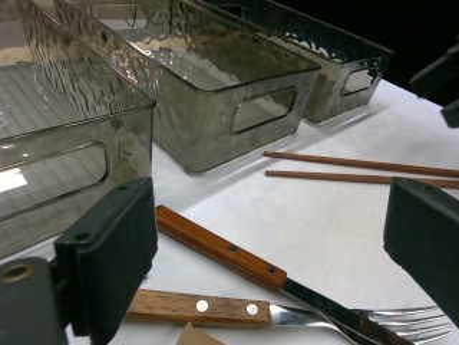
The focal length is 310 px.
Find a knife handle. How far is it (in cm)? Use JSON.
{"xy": [175, 226], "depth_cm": 20.2}
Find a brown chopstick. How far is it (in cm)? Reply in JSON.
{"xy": [380, 166], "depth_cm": 32.5}
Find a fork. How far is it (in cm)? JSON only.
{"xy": [157, 305], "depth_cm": 16.0}
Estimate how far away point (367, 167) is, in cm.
32.2
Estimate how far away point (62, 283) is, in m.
0.063
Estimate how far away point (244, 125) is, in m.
0.296
